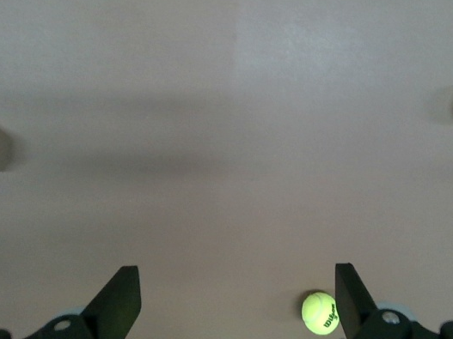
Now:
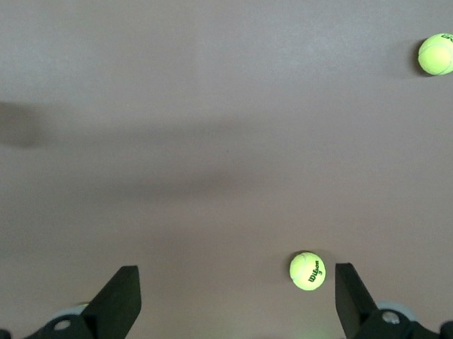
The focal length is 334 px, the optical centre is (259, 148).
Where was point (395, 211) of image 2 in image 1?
[416, 257]
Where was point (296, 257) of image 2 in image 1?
[310, 296]
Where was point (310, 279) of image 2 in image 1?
[326, 324]
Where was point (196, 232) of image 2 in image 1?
[205, 262]
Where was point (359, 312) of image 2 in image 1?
on the gripper
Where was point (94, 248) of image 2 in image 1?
[87, 271]
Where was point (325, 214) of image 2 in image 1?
[344, 254]
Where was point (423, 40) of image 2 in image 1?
out of view
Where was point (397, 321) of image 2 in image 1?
on the gripper
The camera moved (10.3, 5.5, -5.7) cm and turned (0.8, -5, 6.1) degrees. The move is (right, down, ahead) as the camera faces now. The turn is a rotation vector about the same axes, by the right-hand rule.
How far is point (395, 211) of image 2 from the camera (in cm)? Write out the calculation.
Match in image 1: (416, 257)
Lens distortion: small
Without the rotation = (416, 257) rotated by (-0.8, 5, -6.1) degrees = (466, 248)
Disparity in x = 466 − 395 = 71 px
Pixels from centre = 466 − 259 = 207 px
Depth = (focal length × move right − pixels from centre × move ahead) / disparity = (334 × 10.3 − 207 × (-5.7)) / 71 = (3440.2 − (-1179.9)) / 71 = 4620.1 / 71 = 65.1 cm
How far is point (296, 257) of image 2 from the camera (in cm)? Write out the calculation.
Match in image 1: (310, 296)
Lens distortion: small
Without the rotation = (310, 296) rotated by (-0.8, 5, -6.1) degrees = (357, 297)
Disparity in x = 357 − 296 = 61 px
Pixels from centre = 357 − 259 = 98 px
Depth = (focal length × move right − pixels from centre × move ahead) / disparity = (334 × 10.3 − 98 × (-5.7)) / 61 = (3440.2 − (-558.6)) / 61 = 3998.8 / 61 = 65.6 cm
